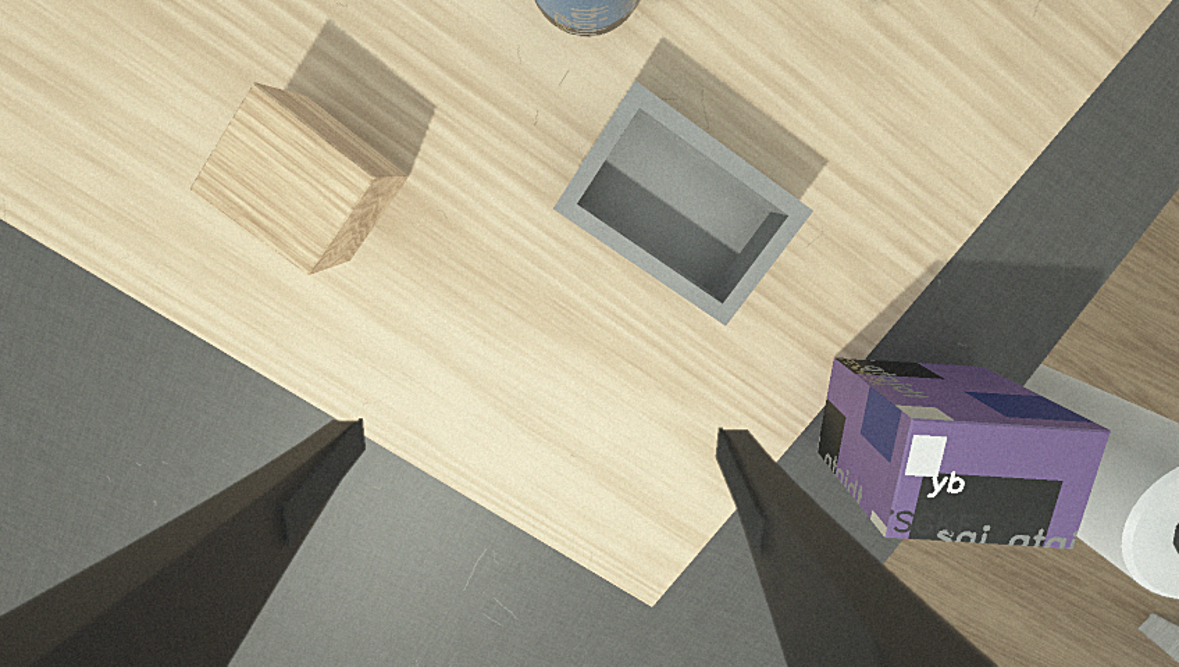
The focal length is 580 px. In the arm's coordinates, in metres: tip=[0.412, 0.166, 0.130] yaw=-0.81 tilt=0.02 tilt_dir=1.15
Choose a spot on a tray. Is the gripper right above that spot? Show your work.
Tray: at (681, 204)
Where the gripper would land: (573, 286)
Offset right in the image ~ 0.053 m
Offset up in the image ~ 0.042 m
Image right, in the arm's axes = (cos(yaw), sin(yaw)) = (cos(-0.81), sin(-0.81)) = (0.689, -0.724)
Image up, in the arm's axes = (-sin(yaw), cos(yaw)) = (0.724, 0.689)
Move = offset right * image right + offset up * image up = 0.053 * (0.689, -0.724) + 0.042 * (0.724, 0.689) = (0.067, -0.009) m
New position = tip + move = (0.412, 0.166) + (0.067, -0.009) = (0.479, 0.157) m
Distance to move = sqrt(0.067**2 + (-0.009)**2) = 0.068 m
Lined up (within 0.02 m)? 0.068 >= 0.02, so no
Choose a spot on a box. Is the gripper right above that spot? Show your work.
Box: at (958, 453)
Where the gripper would land: (573, 286)
Offset right in the image ~ 0.160 m
Offset up in the image ~ -0.050 m
Image right, in the arm's axes = (cos(yaw), sin(yaw)) = (cos(-0.81), sin(-0.81)) = (0.689, -0.724)
Image up, in the arm's axes = (-sin(yaw), cos(yaw)) = (0.724, 0.689)
Move = offset right * image right + offset up * image up = 0.160 * (0.689, -0.724) + (-0.050) * (0.724, 0.689) = (0.074, -0.150) m
New position = tip + move = (0.412, 0.166) + (0.074, -0.150) = (0.486, 0.016) m
Distance to move = sqrt(0.074**2 + (-0.150)**2) = 0.167 m
Lined up (within 0.02 m)? 0.167 >= 0.02, so no
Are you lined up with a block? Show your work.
Block: at (298, 179)
Where the gripper would land: (573, 286)
Offset right in the image ~ -0.115 m
Offset up in the image ~ 0.052 m
Image right, in the arm's axes = (cos(yaw), sin(yaw)) = (cos(-0.81), sin(-0.81)) = (0.689, -0.724)
Image up, in the arm's axes = (-sin(yaw), cos(yaw)) = (0.724, 0.689)
Move = offset right * image right + offset up * image up = -0.115 * (0.689, -0.724) + 0.052 * (0.724, 0.689) = (-0.042, 0.119) m
New position = tip + move = (0.412, 0.166) + (-0.042, 0.119) = (0.370, 0.285) m
Distance to move = sqrt((-0.042)**2 + 0.119**2) = 0.126 m
Lined up (within 0.02 m)? 0.126 >= 0.02, so no
